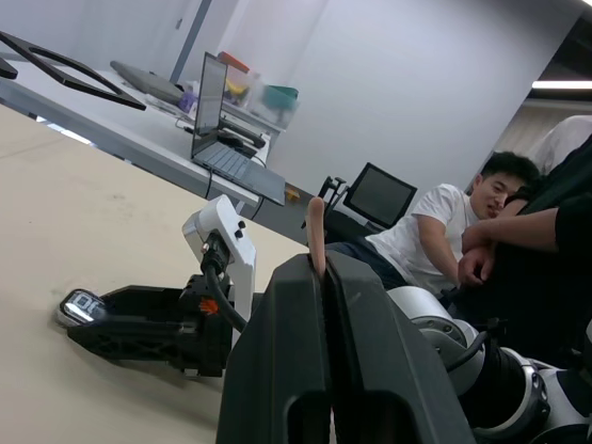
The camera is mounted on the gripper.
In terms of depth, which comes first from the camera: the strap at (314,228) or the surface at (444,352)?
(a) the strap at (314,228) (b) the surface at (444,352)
a

